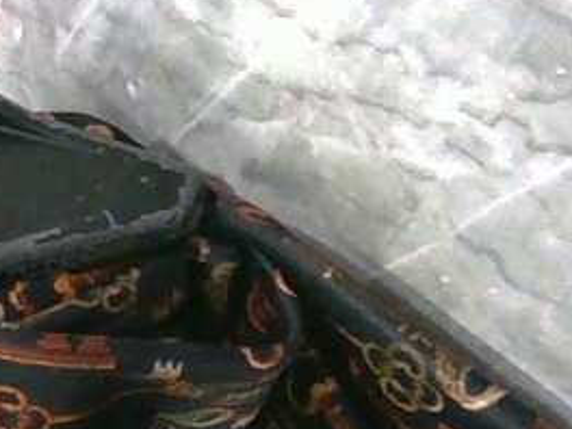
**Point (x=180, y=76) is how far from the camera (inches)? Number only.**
6.1

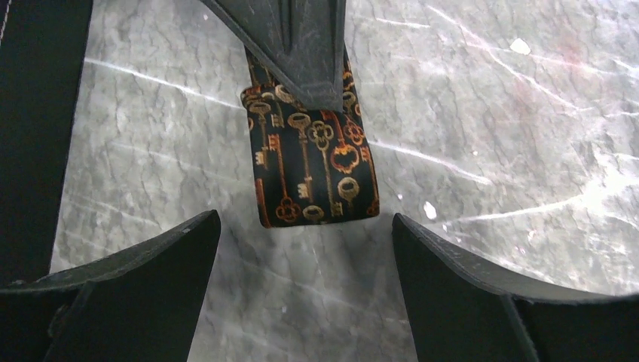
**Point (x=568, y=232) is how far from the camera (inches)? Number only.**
5.8

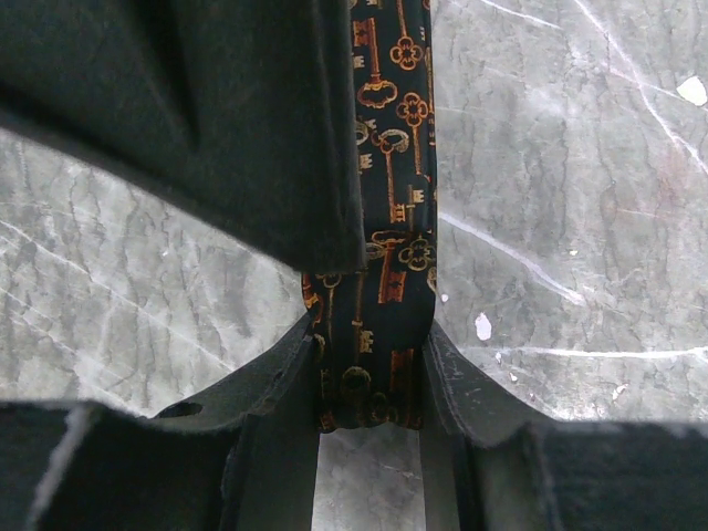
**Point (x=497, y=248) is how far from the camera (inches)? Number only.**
6.0

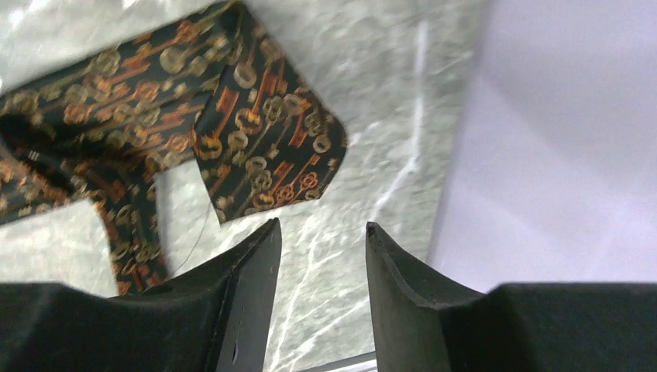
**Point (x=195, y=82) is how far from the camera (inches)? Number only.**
7.0

